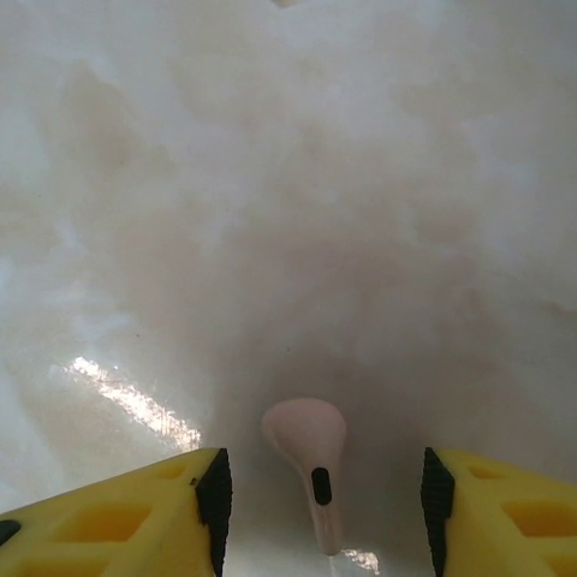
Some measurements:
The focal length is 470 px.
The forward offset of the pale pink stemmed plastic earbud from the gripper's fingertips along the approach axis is 0.008 metres.
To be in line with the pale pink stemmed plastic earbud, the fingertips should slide 0.005 metres left.
